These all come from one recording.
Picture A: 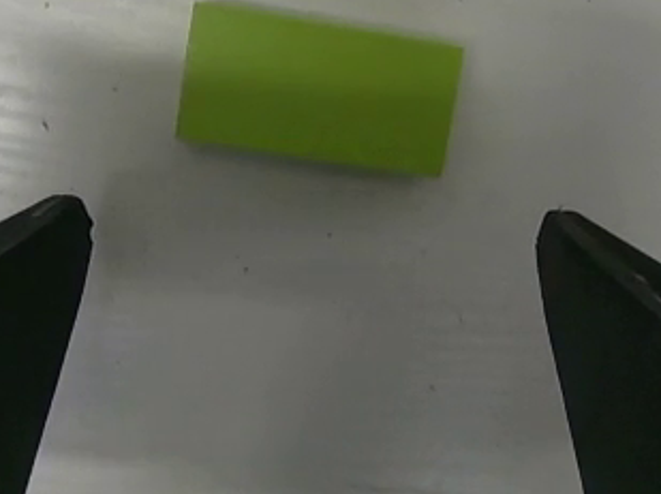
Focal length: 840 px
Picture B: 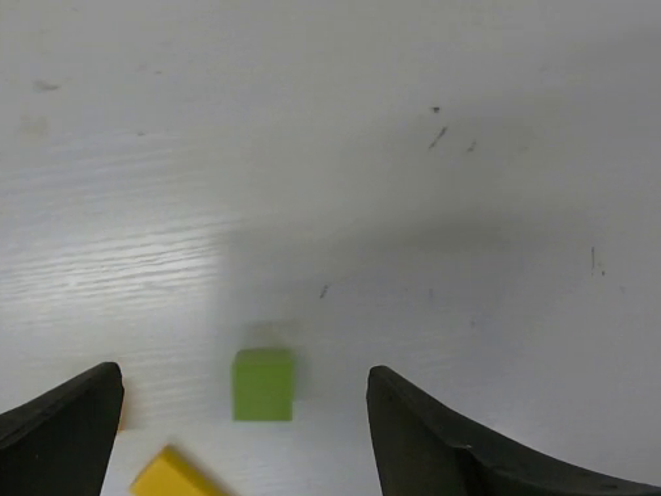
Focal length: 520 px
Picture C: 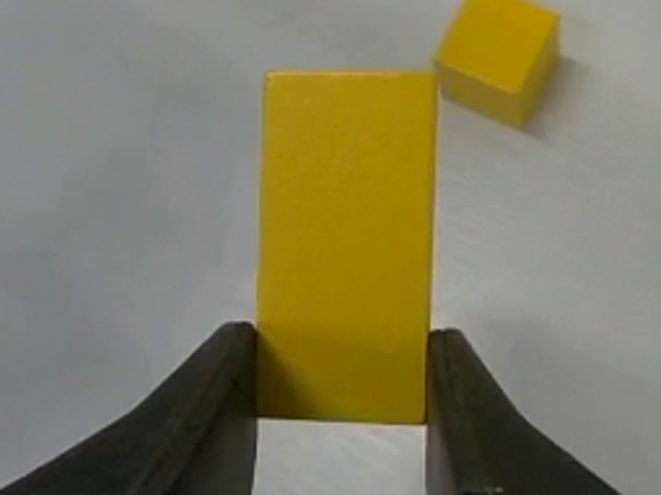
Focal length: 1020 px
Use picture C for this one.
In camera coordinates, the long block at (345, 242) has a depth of 14 centimeters.
